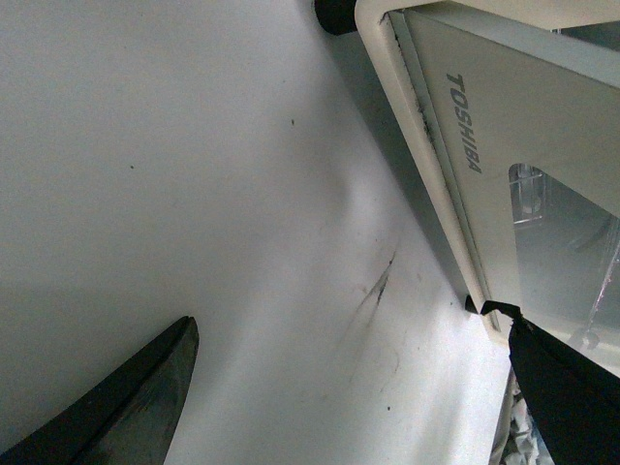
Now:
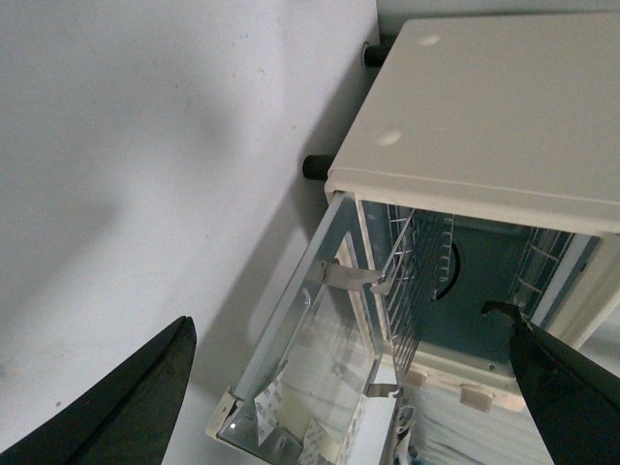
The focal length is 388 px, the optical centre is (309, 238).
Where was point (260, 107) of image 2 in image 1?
out of view
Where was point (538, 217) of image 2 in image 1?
out of view
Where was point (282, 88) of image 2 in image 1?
out of view
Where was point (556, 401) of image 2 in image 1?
on the gripper
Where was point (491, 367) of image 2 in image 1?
out of view
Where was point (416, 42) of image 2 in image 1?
out of view
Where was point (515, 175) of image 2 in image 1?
out of view
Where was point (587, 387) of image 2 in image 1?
on the gripper
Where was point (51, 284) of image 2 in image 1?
out of view
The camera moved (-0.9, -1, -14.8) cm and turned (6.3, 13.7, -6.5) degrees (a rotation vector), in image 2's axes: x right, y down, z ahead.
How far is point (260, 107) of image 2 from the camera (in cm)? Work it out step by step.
Match in image 1: out of view, so can't triangulate
Depth by eye ≈ 22.6 cm
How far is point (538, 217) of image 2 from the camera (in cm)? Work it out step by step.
Match in image 1: out of view, so can't triangulate
Depth by eye ≈ 18.8 cm
